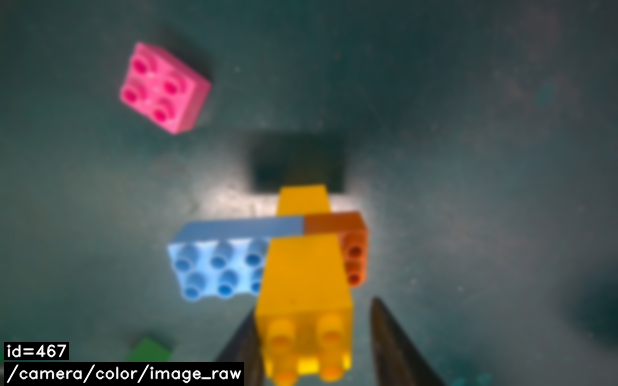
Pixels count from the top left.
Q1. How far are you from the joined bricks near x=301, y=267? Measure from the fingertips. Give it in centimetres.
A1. 2.6 cm

